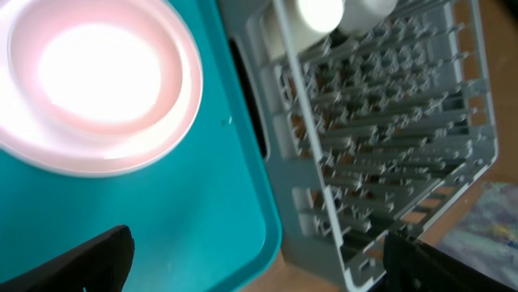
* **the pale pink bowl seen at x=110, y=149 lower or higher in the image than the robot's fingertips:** higher
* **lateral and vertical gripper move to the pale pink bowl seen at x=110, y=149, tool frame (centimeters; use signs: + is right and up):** (-14.1, -4.0)
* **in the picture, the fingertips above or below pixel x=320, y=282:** above
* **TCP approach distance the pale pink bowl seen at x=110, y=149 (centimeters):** 15.1
